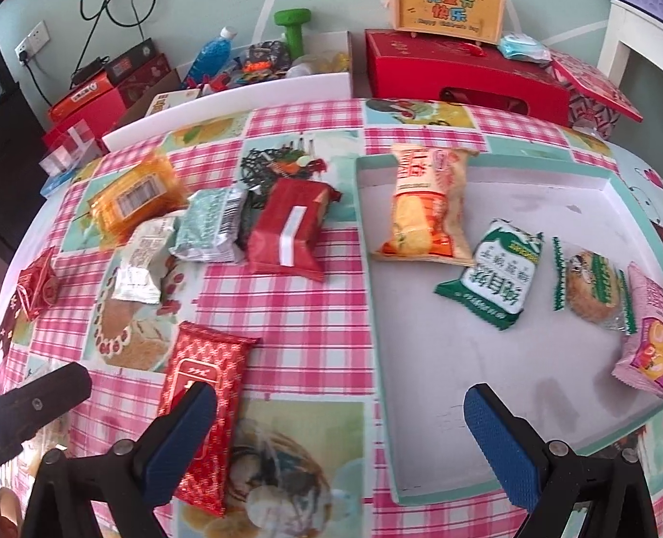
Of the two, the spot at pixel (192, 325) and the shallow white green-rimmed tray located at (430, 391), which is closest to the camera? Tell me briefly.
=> The shallow white green-rimmed tray located at (430, 391), it seems.
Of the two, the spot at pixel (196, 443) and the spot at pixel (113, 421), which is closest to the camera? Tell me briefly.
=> The spot at pixel (196, 443), it seems.
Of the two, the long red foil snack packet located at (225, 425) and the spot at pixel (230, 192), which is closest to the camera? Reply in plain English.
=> The long red foil snack packet located at (225, 425), it seems.
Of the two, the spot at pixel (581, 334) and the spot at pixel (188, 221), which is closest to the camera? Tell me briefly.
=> The spot at pixel (581, 334), it seems.
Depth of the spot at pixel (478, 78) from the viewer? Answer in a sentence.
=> It's about 334 millimeters away.
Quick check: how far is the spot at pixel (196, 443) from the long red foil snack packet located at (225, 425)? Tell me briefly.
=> 71 millimeters
